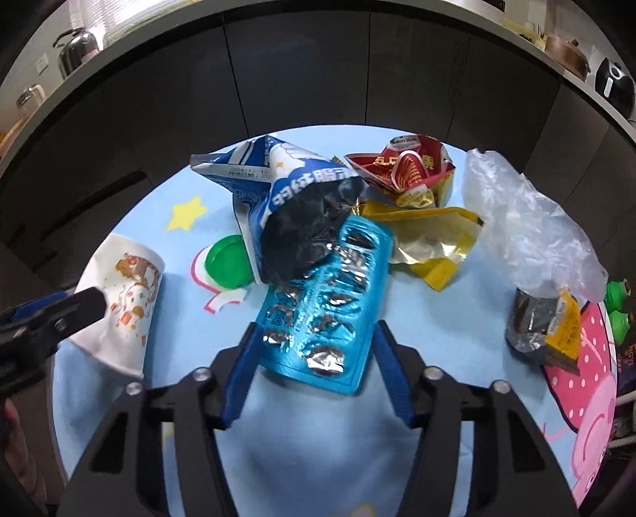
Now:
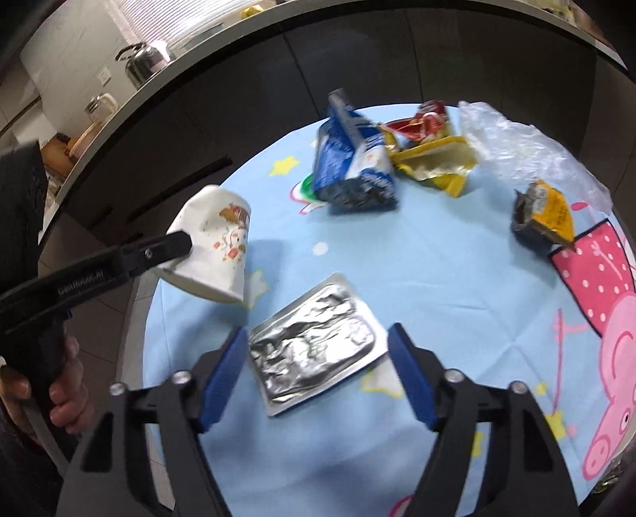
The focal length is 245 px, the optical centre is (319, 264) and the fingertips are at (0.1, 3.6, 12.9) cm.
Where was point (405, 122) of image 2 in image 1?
[370, 158]
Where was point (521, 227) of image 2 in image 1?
[522, 343]
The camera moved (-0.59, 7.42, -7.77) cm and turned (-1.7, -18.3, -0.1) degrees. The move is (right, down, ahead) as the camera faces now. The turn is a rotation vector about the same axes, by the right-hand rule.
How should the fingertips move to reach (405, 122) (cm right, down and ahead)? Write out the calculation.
Match in image 1: (370, 158)
Lens distortion: too large to triangulate
Depth by eye ≈ 23.3 cm
Right of the camera ≈ 9.9 cm
Down from the camera ≈ -16.3 cm
From the fingertips = (right, down, depth) - fingertips = (9.9, -16.3, 23.3) - (0.1, 3.6, 12.9) = (9.8, -19.9, 10.4) cm
Between the fingers? no
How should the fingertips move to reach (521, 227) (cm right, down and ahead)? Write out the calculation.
Match in image 1: (522, 343)
Lens distortion: too large to triangulate
Depth by eye ≈ 13.9 cm
Right of the camera ≈ 15.7 cm
Down from the camera ≈ -2.9 cm
From the fingertips = (right, down, depth) - fingertips = (15.7, -2.9, 13.9) - (0.1, 3.6, 12.9) = (15.6, -6.5, 1.0) cm
Between the fingers? no
